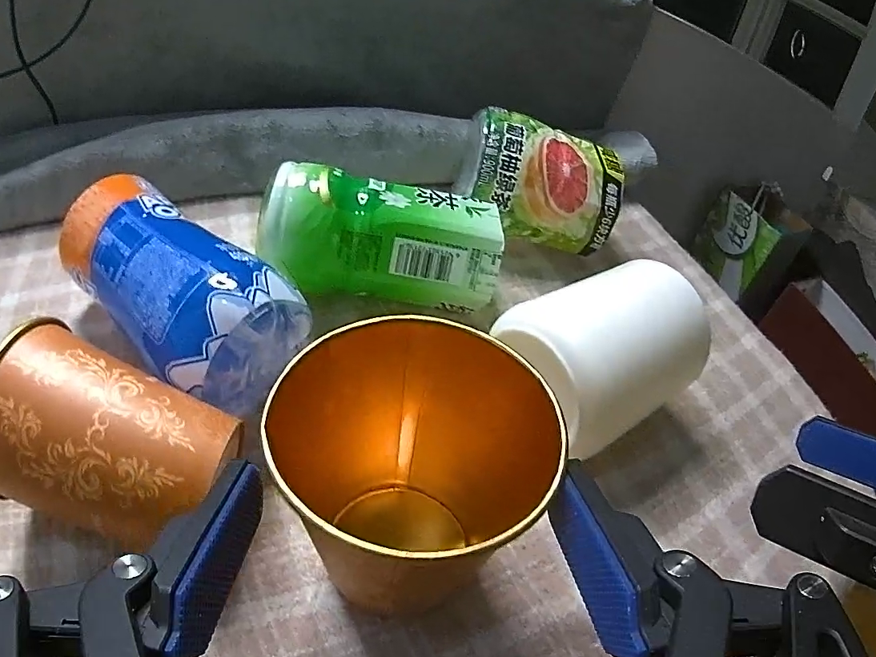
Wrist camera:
I want a half-size crop that excludes the white cup located at column 616, row 341. Which half do I discard, right or left? Answer in JSON.
Answer: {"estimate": "right"}
Pushing it away from the image centre, which direction does the orange metal cup located at column 78, row 435 go: right or left? Answer in JSON.
Answer: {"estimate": "left"}
Which would a tape measure from the camera show a bigger reading for, the white cup located at column 616, row 341 or the orange metal cup located at column 78, row 435? Answer in JSON.
Answer: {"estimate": "the white cup"}
Imagine walking toward the camera from a point far beyond both objects along its line of sight. Which would you reach first, the orange metal cup located at column 78, row 435 or the green bottle located at column 341, row 232? Answer in JSON.
Answer: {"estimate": "the green bottle"}
To centre the white cup located at column 616, row 341 in a zoomed-in view, which direction should the image itself be dragged, left or right? Answer in JSON.
Answer: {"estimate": "left"}
If I crop a thin strip at a time from the right side, which of the green bottle located at column 341, row 232 or the orange metal cup located at column 78, row 435 stays in the picture longer? Answer in JSON.
Answer: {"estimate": "the orange metal cup"}
